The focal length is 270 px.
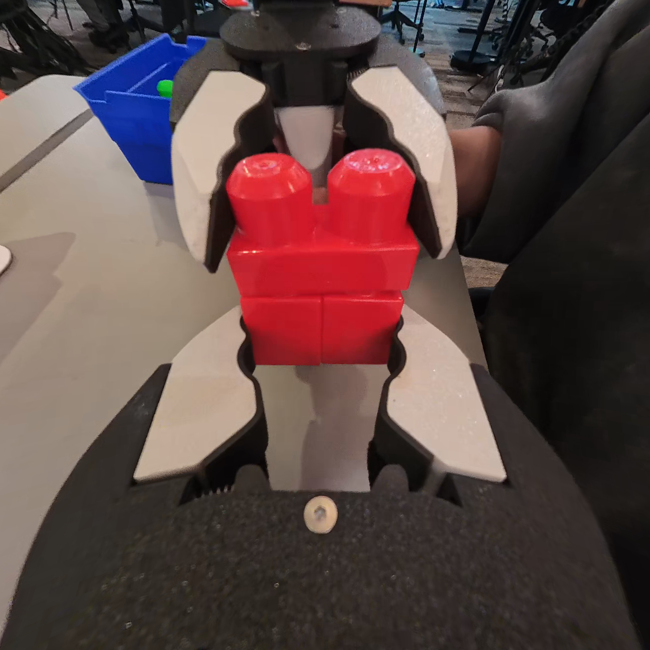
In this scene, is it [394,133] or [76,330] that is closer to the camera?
[394,133]

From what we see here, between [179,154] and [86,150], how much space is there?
48.6cm

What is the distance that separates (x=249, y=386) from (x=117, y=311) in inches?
10.04

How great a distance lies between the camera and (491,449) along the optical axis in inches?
2.51

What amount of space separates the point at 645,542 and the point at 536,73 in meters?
3.637

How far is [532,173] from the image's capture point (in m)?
0.257

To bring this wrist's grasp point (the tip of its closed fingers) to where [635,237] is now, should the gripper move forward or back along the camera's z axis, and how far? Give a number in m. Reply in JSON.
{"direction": "forward", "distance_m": 0.044}

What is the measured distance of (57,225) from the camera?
0.319 metres

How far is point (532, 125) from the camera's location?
0.243 meters

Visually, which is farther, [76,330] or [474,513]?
[76,330]

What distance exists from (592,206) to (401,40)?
14.226 feet

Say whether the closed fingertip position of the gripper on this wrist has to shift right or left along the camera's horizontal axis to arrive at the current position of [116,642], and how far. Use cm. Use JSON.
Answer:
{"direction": "left", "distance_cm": 2.7}

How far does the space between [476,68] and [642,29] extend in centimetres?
362.8

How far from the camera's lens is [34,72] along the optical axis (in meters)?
2.068

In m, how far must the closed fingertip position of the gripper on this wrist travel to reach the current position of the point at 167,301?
0.201

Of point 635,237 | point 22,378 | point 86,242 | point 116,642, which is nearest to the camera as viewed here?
point 116,642

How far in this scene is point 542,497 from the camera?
5.5cm

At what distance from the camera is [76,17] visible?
9.470 ft

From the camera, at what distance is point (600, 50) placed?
217mm

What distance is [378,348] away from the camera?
0.119m

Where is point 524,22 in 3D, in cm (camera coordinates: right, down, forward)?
(162.6, -246.3, 221.8)

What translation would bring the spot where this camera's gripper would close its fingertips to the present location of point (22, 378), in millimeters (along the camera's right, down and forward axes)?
(-246, 53, 80)

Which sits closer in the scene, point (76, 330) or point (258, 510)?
point (258, 510)

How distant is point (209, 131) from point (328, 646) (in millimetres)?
132

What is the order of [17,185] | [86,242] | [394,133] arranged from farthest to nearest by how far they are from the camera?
[17,185]
[86,242]
[394,133]

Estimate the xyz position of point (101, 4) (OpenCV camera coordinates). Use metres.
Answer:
(-1.927, -2.760, 2.346)

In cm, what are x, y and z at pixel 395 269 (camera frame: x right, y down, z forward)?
(2.4, -1.9, 9.3)
